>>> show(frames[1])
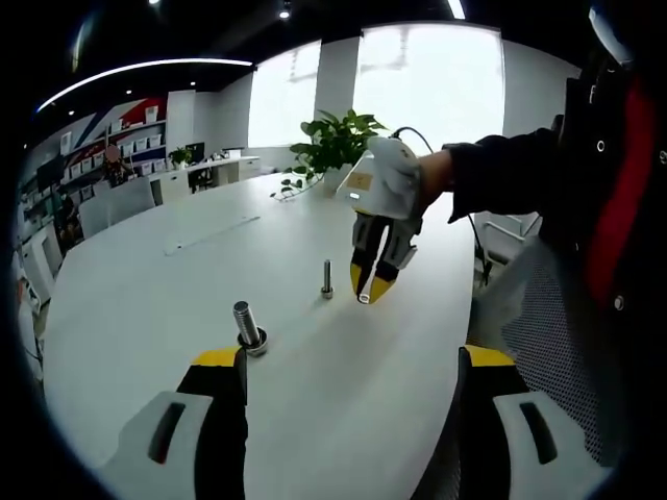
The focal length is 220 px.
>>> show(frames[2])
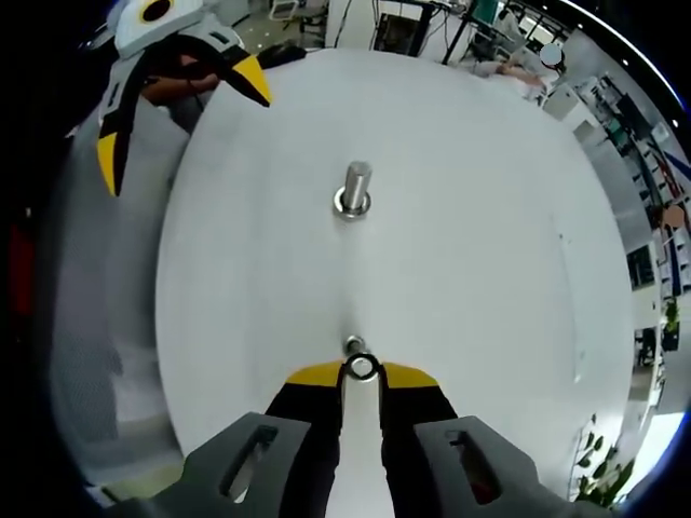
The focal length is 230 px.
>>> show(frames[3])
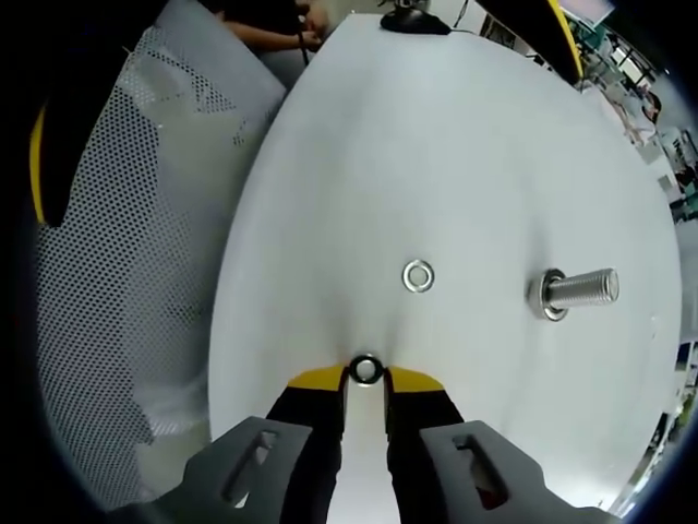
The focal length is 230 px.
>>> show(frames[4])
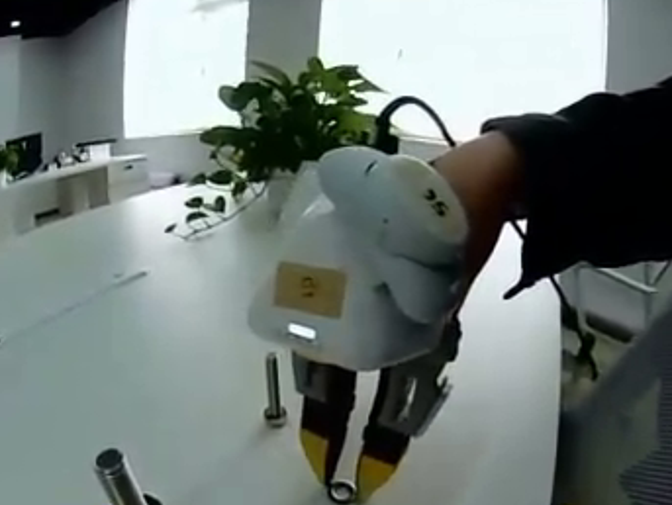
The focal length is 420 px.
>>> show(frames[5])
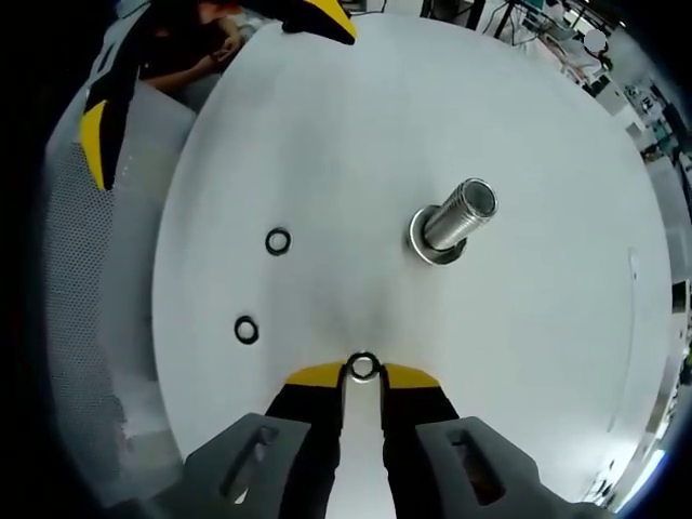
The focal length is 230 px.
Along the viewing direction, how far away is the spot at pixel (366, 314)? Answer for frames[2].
20 cm
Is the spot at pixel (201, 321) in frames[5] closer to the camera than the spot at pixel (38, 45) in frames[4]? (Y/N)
Y
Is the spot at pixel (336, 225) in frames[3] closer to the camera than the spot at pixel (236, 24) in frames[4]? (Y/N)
Y
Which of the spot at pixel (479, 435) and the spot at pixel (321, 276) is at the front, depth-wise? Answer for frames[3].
the spot at pixel (479, 435)
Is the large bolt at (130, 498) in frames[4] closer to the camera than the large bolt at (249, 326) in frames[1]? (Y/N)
Y
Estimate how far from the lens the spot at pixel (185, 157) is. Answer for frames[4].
338 cm
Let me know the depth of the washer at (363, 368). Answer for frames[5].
13 cm
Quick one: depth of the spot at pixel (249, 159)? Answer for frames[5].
16 cm
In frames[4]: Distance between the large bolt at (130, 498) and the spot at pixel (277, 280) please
15 cm
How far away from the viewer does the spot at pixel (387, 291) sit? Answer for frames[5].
14 cm
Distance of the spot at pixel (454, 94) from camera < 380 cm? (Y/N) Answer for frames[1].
Y
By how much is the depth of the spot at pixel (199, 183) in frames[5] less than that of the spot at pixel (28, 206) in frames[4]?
242 cm
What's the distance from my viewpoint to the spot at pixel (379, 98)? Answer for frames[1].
207 cm
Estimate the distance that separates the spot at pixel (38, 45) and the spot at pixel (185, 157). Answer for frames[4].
300 cm
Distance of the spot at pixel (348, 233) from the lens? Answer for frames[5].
14 cm
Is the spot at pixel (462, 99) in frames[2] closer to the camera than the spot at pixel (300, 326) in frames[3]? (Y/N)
N
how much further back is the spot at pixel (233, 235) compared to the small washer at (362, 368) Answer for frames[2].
8 cm
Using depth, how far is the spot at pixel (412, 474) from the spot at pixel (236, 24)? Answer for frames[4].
336 cm
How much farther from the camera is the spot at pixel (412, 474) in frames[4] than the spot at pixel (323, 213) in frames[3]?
11 cm
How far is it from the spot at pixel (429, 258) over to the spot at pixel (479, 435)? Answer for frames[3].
10 cm
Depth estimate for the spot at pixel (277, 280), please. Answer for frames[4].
14 cm
